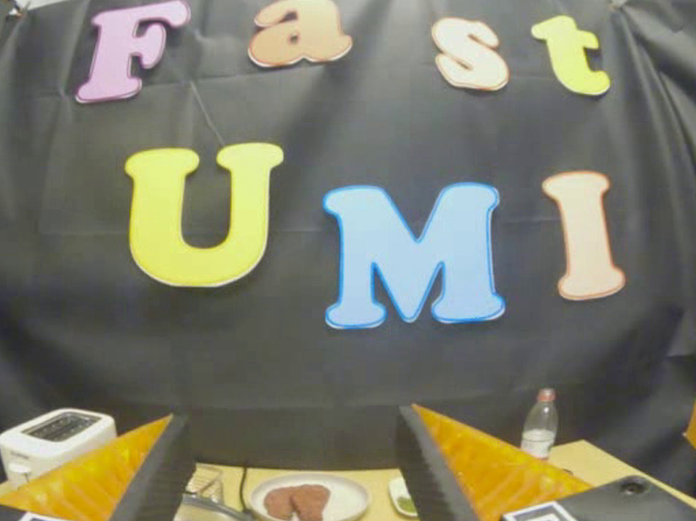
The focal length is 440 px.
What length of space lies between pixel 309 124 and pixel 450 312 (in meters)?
0.55

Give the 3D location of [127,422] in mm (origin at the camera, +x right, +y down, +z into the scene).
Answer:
(-471, 423, 817)

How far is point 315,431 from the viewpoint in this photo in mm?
844

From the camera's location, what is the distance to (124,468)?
103mm

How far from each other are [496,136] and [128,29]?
1035 mm

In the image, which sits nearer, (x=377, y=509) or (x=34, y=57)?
(x=377, y=509)

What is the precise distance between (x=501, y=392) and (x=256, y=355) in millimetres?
526

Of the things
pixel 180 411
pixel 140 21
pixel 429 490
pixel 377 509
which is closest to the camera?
pixel 429 490

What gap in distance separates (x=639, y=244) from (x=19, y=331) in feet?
4.96

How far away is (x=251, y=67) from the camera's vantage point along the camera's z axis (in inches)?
36.87

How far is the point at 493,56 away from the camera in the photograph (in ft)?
3.21

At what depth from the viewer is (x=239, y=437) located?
83.5 cm

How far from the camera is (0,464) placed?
0.76 m

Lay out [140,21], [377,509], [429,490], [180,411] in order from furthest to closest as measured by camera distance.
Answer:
[140,21]
[180,411]
[377,509]
[429,490]

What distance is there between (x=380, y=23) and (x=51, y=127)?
35.97 inches

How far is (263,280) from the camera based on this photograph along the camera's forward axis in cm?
87.5

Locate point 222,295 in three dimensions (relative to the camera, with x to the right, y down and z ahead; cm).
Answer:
(-25.5, 8.5, 86.4)

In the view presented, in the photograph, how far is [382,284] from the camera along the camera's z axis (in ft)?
2.92

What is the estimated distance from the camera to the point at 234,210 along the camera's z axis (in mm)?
882

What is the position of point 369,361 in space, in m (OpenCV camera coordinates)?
(0.048, 0.233, 0.865)

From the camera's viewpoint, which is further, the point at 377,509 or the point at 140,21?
the point at 140,21

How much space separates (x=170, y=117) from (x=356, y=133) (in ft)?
1.43

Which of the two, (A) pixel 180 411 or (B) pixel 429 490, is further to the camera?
(A) pixel 180 411
